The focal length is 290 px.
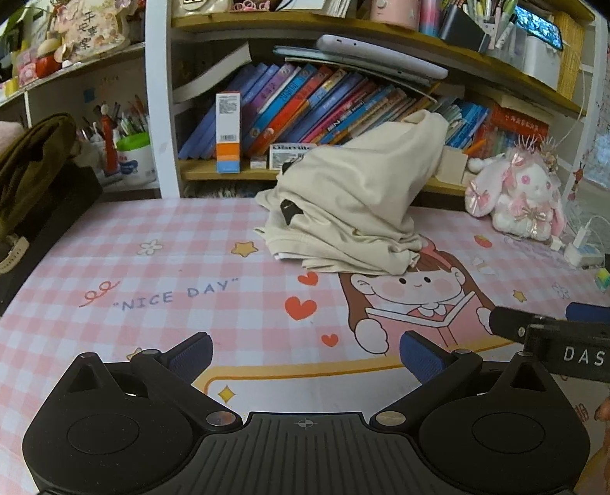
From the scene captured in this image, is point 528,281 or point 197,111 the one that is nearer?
point 528,281

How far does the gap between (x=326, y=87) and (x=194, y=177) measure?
0.30m

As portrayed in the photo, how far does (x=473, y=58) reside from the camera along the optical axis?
373mm

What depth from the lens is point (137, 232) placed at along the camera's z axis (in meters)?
0.40

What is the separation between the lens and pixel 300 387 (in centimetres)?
22.2

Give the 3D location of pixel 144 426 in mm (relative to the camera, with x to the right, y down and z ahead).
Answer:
(-36, 39, 48)

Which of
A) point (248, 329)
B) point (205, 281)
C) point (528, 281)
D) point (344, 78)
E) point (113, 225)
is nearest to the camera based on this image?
point (248, 329)

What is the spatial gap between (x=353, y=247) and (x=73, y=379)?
29.5 centimetres

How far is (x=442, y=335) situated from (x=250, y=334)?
200 mm

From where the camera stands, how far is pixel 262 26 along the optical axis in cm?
39.8

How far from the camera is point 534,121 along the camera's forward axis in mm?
503

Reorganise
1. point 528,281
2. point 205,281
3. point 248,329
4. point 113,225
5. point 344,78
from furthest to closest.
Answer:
point 344,78 → point 113,225 → point 528,281 → point 205,281 → point 248,329

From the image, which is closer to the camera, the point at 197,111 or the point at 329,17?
the point at 329,17

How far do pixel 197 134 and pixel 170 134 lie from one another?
0.09 metres

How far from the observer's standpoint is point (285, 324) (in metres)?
0.28

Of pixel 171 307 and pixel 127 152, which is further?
pixel 127 152

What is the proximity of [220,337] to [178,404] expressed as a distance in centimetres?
20.9

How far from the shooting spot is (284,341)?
26.1 cm

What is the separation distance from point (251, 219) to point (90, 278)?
25.4cm

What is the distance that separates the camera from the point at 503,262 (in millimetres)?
398

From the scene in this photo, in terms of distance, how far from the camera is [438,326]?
0.935 ft

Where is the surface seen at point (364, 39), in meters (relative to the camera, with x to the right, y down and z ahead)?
(0.111, -0.395, 0.436)

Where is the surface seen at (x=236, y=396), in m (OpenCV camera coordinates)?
(-0.057, 0.121, 0.210)
